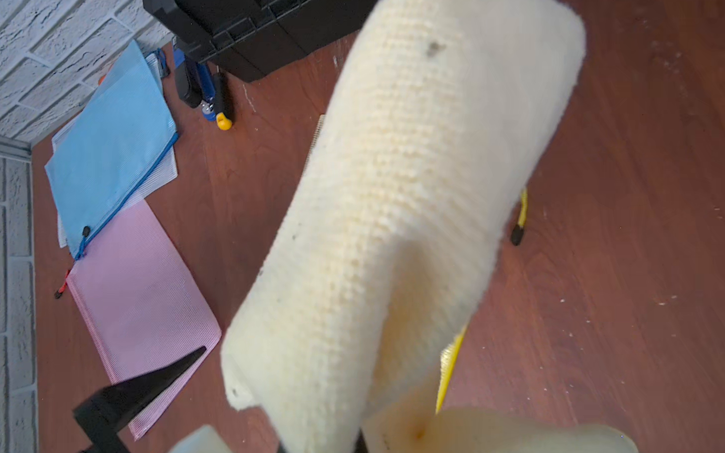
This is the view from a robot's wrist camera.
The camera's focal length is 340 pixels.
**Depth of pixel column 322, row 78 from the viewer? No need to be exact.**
That's 438 millimetres.

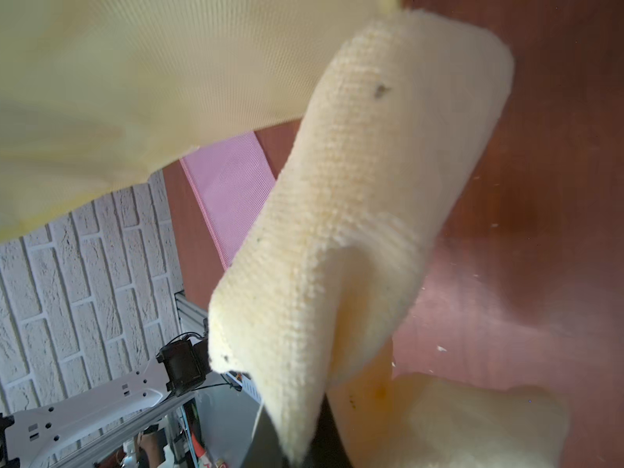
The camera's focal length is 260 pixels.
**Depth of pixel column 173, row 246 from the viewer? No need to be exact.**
That's 768 millimetres.

